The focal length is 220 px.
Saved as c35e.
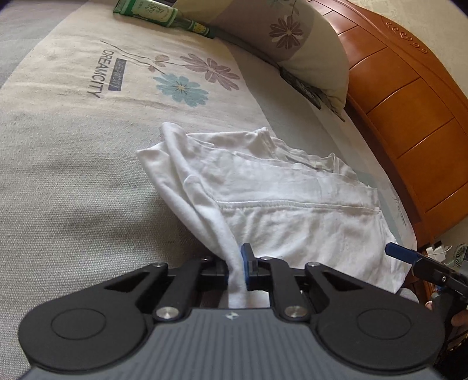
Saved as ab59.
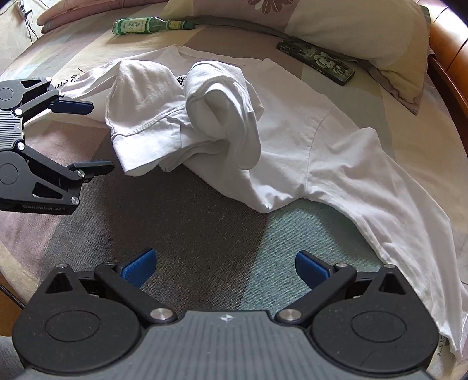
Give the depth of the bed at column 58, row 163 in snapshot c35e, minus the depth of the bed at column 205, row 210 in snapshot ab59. -10.9 cm
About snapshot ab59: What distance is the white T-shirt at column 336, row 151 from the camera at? approx. 24.4 cm
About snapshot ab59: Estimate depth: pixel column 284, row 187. approx. 22.7 cm
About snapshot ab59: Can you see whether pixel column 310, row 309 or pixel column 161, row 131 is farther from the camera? pixel column 161, row 131
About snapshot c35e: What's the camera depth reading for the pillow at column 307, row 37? approx. 47.3 cm
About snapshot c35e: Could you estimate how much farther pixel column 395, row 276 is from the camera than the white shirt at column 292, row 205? approx. 11.7 cm
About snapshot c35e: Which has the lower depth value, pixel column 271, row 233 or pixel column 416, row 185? pixel column 271, row 233
